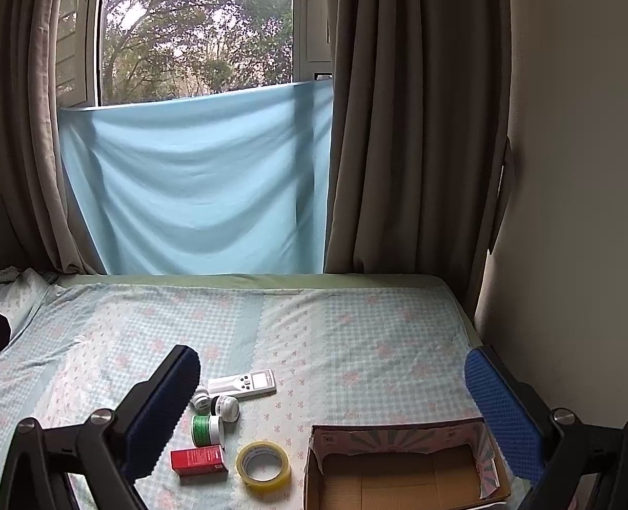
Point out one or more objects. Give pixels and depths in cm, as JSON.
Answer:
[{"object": "cardboard box", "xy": [402, 472], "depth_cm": 45.2}]

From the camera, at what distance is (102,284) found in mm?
980

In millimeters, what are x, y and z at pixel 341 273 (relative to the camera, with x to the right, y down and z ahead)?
(91, 64, 1050)

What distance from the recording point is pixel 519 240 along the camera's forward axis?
781 millimetres

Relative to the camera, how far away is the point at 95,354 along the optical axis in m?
0.705

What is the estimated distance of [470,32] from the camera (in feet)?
2.156

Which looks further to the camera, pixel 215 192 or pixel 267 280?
pixel 215 192

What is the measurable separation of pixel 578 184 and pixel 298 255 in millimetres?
1019

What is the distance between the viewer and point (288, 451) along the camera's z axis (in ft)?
1.695

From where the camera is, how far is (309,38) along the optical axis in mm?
902

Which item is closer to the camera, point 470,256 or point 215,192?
point 470,256

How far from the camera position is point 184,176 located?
111.4 centimetres

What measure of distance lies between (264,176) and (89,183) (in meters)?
0.806

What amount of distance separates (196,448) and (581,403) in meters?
0.835

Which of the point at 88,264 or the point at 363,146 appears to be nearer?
the point at 363,146

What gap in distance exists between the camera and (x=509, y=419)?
0.244 ft

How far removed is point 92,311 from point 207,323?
0.453 m

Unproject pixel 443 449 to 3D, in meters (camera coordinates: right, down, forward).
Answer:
(0.242, 0.372, 0.478)
